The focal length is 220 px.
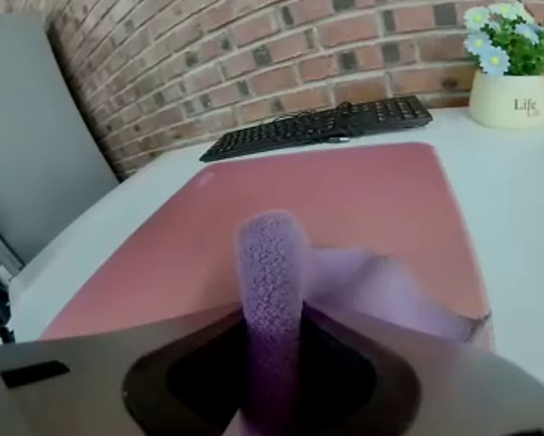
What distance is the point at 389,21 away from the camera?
281 millimetres

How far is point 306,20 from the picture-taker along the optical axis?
330mm

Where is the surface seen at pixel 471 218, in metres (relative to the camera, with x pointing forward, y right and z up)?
(0.150, 0.165, -0.005)

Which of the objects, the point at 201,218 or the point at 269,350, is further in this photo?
the point at 201,218

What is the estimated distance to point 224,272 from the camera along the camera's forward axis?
20.0 cm

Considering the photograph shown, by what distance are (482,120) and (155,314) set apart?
474 millimetres

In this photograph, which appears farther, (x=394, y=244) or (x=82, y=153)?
(x=82, y=153)

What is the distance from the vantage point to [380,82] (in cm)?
36.3

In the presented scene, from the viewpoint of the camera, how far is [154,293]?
8.08 inches

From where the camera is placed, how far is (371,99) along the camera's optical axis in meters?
0.392

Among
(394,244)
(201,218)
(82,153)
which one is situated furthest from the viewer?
(82,153)

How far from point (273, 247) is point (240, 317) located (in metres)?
0.033

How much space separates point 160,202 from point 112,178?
25.64 inches

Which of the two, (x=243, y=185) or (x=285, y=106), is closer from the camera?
(x=243, y=185)

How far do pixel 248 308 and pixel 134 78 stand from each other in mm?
768

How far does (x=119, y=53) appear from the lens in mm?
504

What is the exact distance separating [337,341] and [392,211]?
0.151 metres

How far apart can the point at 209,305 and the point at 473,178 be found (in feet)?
0.905

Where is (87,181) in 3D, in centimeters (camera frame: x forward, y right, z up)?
(71.9, -70.9, 12.1)

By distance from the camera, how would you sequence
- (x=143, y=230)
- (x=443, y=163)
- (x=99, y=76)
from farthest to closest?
(x=99, y=76) > (x=143, y=230) > (x=443, y=163)

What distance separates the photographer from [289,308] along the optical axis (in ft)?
0.308

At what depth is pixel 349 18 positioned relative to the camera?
303 millimetres

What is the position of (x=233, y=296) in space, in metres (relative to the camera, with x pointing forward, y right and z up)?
(0.177, -0.031, -0.063)
